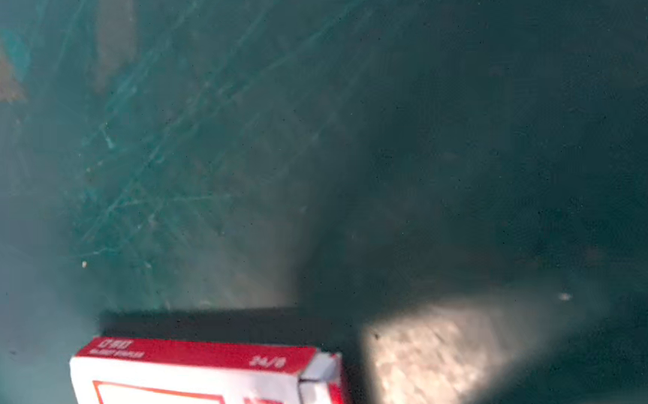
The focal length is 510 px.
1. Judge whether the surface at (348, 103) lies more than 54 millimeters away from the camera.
Yep
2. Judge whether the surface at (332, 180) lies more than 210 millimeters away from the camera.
Nope
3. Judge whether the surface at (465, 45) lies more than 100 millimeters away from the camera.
Nope
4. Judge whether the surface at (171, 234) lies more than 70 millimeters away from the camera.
Yep
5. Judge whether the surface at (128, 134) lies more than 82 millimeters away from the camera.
Yep
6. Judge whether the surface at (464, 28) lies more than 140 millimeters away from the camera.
Nope
